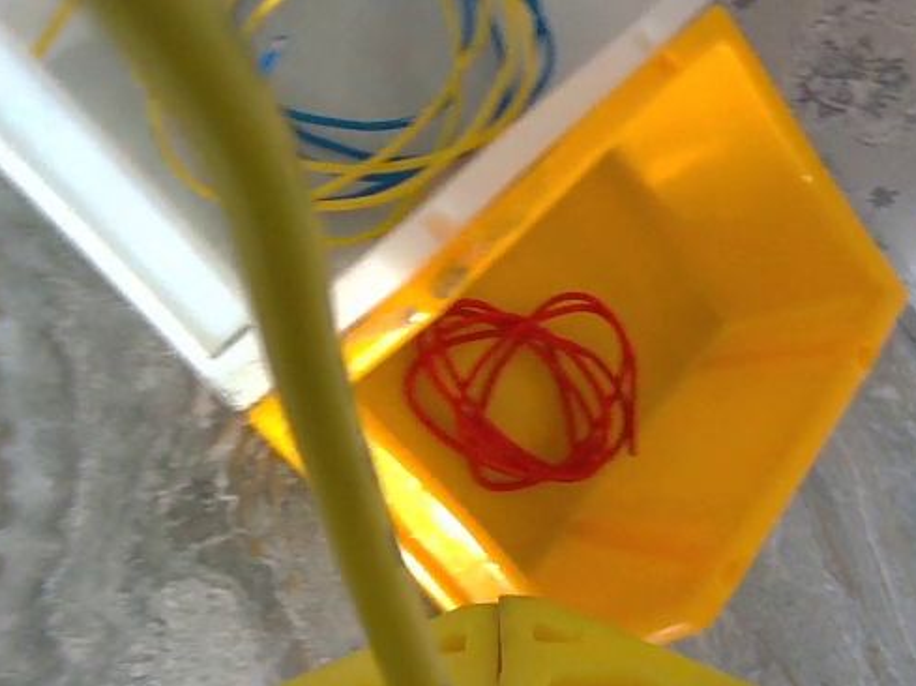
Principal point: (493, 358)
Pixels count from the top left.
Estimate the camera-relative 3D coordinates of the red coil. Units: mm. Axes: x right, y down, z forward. (37, 13, 263)
